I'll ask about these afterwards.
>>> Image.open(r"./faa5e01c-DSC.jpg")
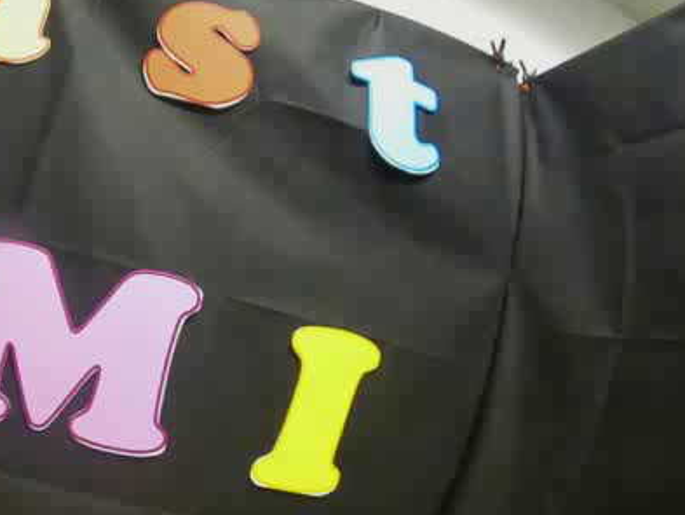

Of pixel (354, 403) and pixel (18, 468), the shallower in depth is pixel (18, 468).
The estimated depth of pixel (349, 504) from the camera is 837 mm.
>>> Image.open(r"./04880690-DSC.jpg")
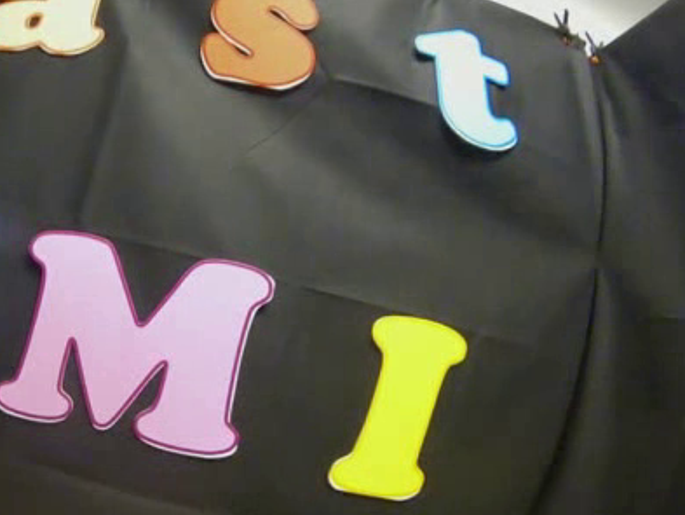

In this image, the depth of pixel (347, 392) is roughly 769 mm.
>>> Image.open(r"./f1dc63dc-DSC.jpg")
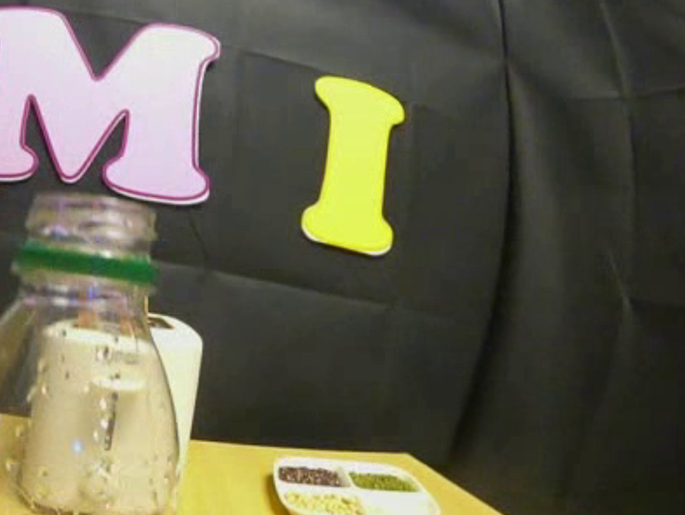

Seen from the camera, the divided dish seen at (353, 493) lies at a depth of 519 mm.
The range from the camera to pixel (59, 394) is 99 mm.
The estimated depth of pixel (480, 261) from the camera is 946 mm.
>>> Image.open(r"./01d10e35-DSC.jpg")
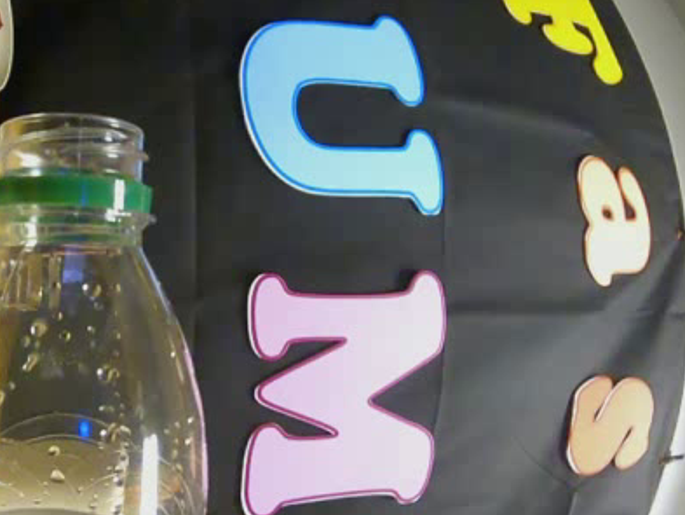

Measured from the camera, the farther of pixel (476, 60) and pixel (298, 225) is pixel (476, 60).
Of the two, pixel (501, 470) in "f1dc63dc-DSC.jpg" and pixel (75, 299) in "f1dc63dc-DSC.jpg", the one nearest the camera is pixel (75, 299) in "f1dc63dc-DSC.jpg".
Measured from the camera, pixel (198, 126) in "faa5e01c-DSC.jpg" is 862 mm away.
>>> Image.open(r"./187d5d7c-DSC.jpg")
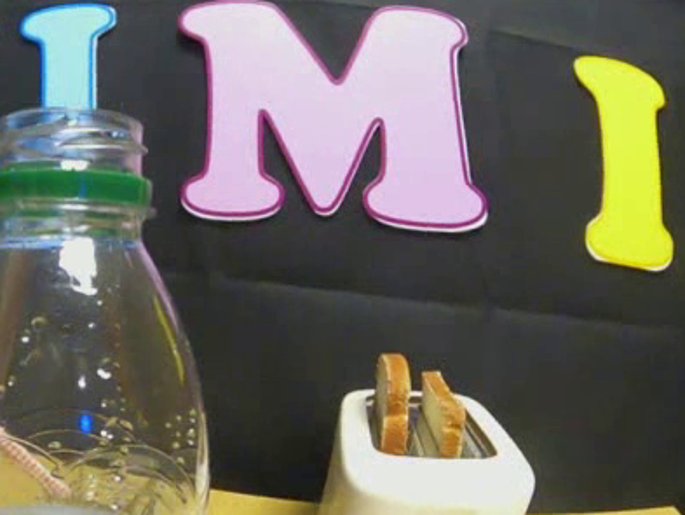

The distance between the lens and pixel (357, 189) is 616 mm.
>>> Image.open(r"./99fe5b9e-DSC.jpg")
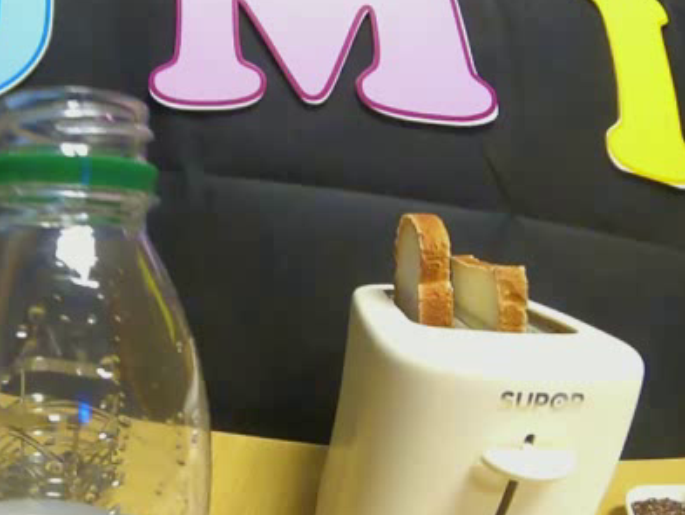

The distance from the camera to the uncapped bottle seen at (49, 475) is 76 mm.
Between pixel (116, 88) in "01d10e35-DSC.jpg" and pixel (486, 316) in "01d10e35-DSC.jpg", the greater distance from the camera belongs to pixel (486, 316) in "01d10e35-DSC.jpg".
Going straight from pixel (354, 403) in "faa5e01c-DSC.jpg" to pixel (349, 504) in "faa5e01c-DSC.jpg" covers 180 mm.
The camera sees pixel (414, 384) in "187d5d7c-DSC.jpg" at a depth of 614 mm.
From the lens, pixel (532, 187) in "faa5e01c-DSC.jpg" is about 1128 mm away.
